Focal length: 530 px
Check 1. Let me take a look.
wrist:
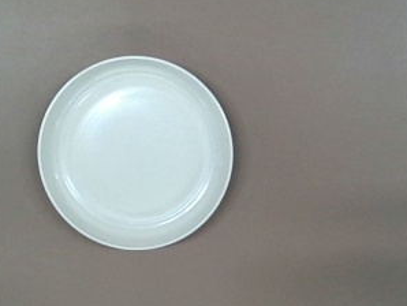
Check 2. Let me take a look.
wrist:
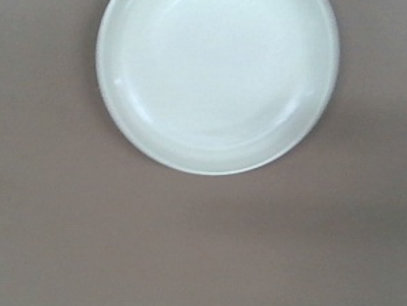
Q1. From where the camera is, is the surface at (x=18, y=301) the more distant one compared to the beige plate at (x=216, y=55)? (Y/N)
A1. Y

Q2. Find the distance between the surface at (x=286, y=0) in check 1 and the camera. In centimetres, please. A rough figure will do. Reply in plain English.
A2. 55 cm or so.

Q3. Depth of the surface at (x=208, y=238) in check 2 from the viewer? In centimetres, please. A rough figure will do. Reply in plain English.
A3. Depth: 52 cm.

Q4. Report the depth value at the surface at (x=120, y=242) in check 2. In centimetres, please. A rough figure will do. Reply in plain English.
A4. 52 cm or so.

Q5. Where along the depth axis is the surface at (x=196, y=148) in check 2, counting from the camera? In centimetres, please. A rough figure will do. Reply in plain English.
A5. That's 48 cm.

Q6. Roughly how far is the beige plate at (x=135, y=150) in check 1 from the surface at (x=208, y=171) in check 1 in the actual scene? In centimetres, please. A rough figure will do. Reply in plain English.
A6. Roughly 8 cm.

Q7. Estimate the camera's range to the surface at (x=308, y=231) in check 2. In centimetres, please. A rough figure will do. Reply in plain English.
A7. I'd say 52 cm.

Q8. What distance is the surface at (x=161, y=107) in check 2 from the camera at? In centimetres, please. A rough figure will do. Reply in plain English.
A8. Somewhere near 47 cm.

